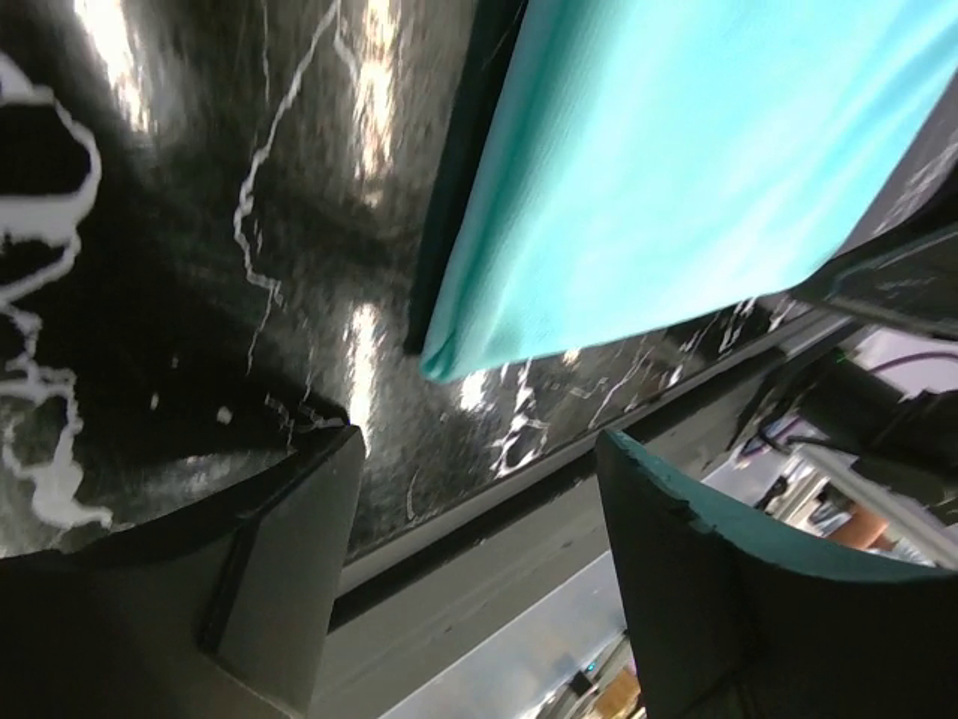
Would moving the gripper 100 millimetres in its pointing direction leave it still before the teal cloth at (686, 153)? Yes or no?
No
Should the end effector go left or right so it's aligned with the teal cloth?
right
